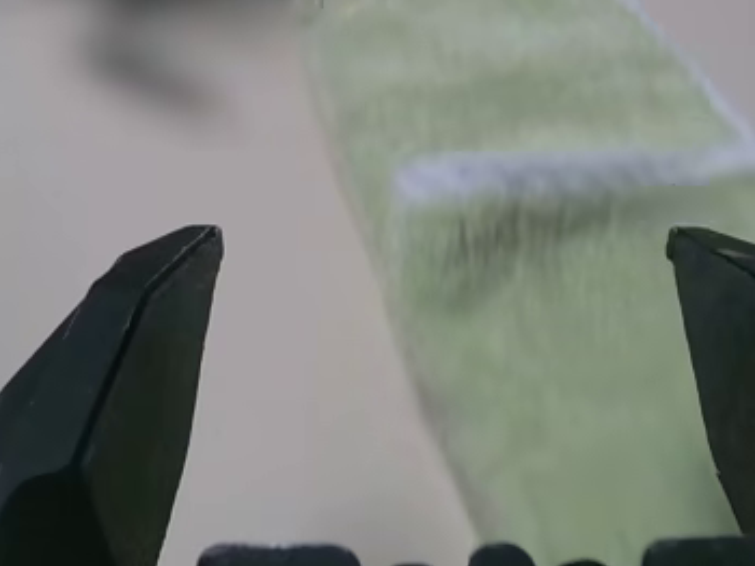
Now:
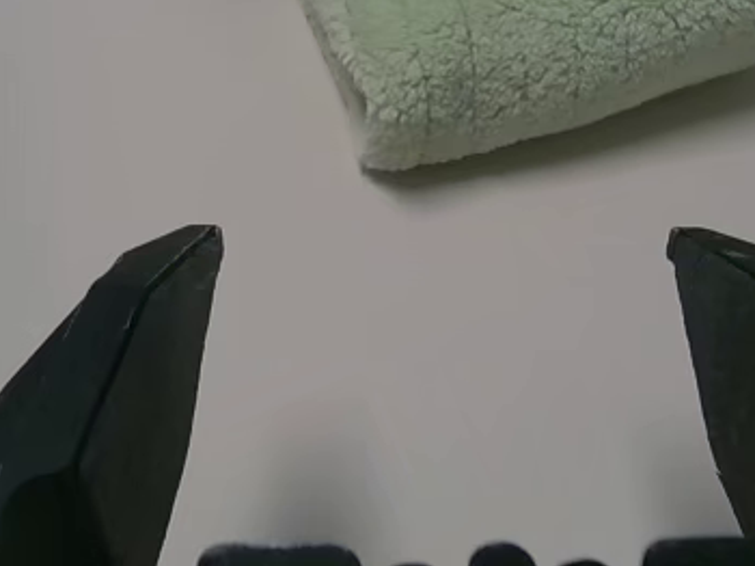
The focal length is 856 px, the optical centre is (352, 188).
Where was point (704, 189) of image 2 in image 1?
out of view
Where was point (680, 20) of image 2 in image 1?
hidden
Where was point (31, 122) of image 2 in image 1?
hidden
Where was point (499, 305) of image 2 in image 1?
out of view
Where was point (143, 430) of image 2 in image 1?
on the gripper
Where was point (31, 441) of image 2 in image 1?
on the gripper
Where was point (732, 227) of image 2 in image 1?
out of view
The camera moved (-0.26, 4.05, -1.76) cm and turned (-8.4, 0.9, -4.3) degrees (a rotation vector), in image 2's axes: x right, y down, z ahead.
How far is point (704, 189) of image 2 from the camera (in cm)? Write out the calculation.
Same point in image 1: out of view, so can't triangulate
Depth by eye ≈ 21.2 cm
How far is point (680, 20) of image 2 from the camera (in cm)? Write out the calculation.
Same point in image 1: hidden, so can't triangulate
Depth by eye ≈ 20.7 cm
